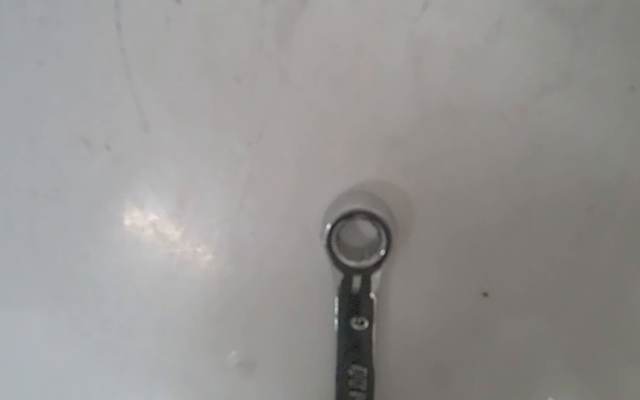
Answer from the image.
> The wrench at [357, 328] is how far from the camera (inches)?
3.3 in, roughly.
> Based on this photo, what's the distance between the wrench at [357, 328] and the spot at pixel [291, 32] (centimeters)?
It comes to 5.0 cm.
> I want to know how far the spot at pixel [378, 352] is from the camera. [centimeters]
Close to 8.6 cm.
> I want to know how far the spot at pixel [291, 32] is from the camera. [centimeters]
Approximately 7.0 cm.
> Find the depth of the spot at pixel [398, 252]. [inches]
About 3.1 in.
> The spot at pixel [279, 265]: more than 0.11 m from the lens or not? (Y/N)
N
